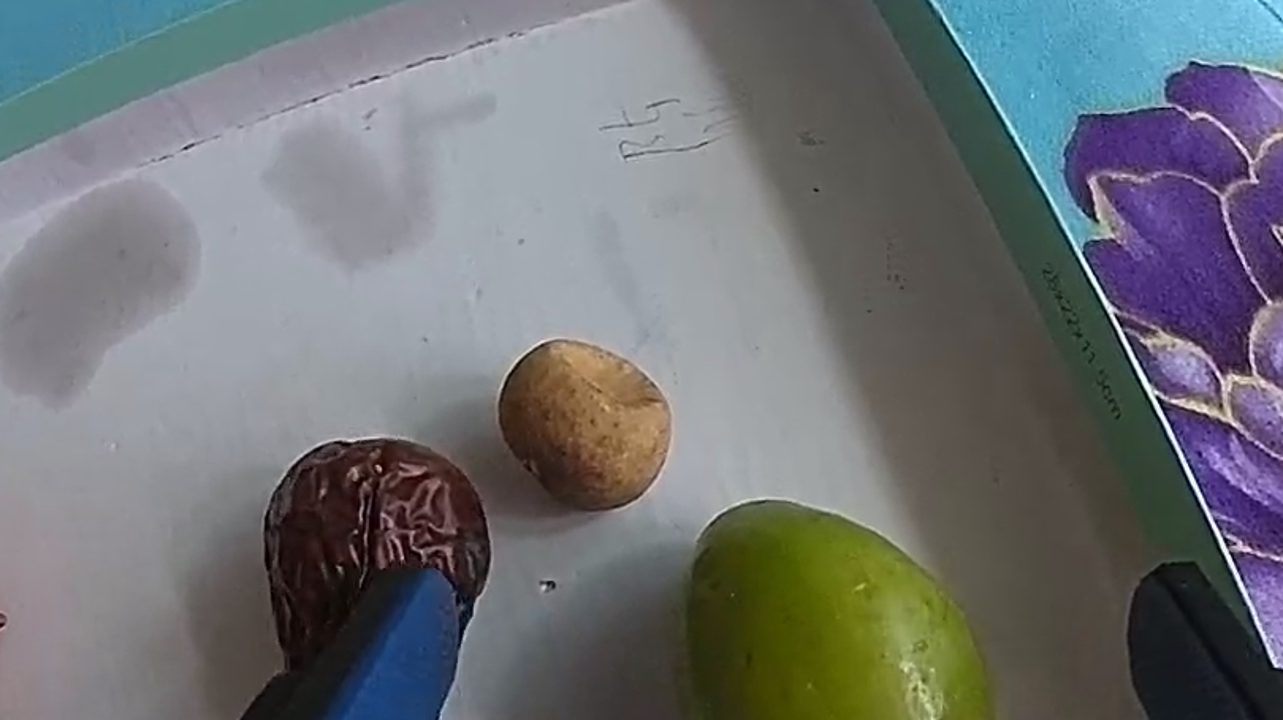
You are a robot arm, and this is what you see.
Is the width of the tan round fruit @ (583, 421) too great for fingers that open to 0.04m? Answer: no
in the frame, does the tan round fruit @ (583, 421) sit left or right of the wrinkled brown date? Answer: right
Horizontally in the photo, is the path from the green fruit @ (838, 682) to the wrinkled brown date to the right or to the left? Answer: left
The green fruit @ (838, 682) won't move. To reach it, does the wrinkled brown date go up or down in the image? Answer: down
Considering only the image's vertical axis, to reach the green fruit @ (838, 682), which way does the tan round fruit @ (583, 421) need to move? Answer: down
